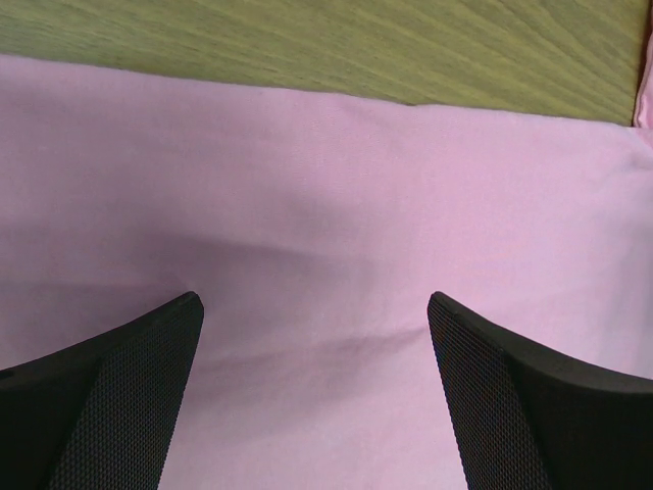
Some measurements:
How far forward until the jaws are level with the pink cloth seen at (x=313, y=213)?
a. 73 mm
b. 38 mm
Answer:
b. 38 mm
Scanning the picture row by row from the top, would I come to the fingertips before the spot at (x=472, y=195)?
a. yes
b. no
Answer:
b. no
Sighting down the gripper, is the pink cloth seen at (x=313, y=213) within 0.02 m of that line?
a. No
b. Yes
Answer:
b. Yes
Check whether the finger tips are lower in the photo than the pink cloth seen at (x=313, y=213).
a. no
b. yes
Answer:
b. yes
